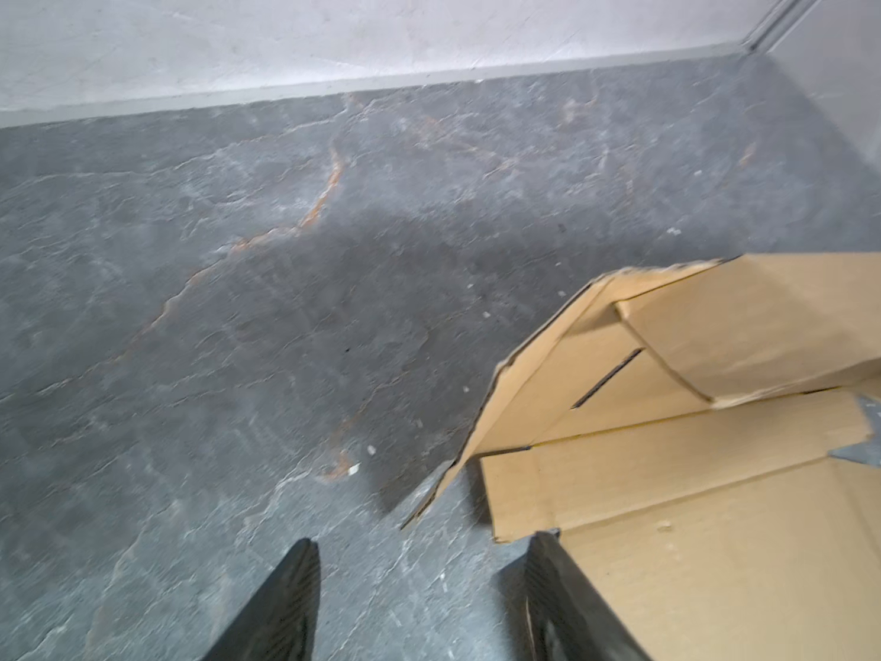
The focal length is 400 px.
To get to the ragged slit seen at (600, 380), must the cardboard box seen at (802, 329) move right or left in the picture?

left

Relative to the cardboard box seen at (802, 329), is the ragged slit seen at (600, 380) farther from or closer to the camera?

farther

